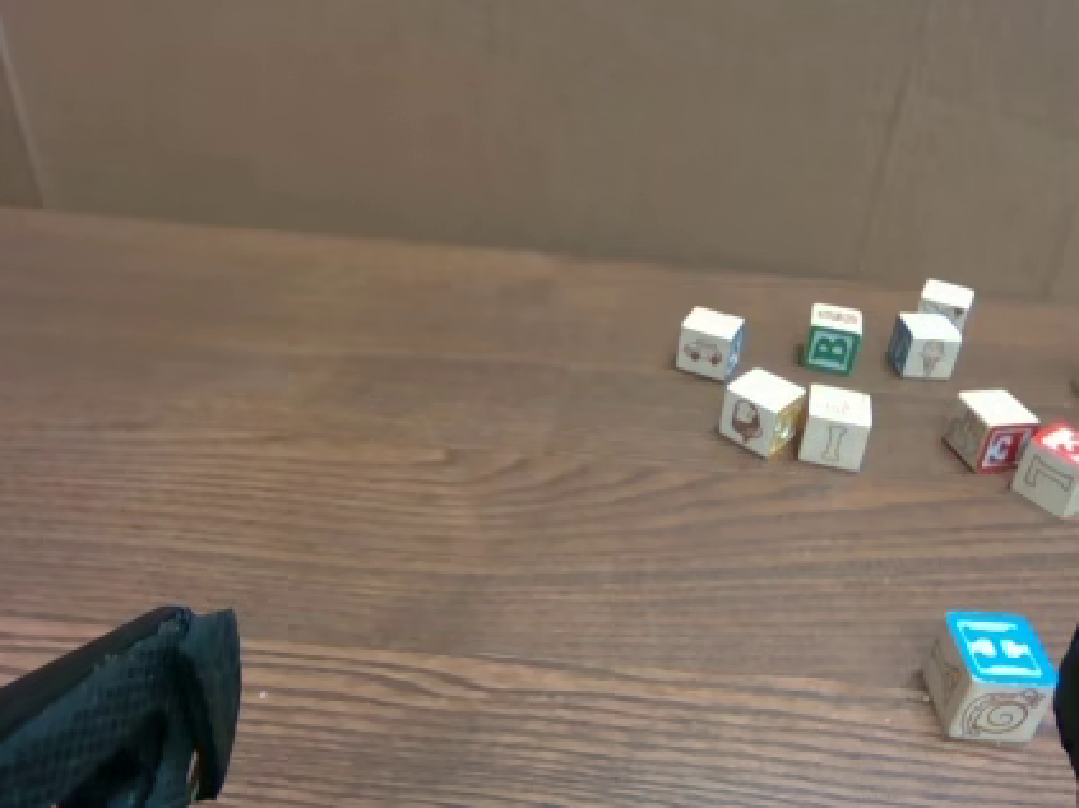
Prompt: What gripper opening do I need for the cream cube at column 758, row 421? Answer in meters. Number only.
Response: 0.041

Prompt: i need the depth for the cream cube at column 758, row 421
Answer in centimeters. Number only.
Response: 41.7

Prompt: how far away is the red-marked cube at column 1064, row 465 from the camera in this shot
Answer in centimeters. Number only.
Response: 39.0

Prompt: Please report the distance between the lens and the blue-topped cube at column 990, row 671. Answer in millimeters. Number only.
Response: 276

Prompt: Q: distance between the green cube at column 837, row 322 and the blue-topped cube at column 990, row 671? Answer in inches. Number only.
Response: 10.1

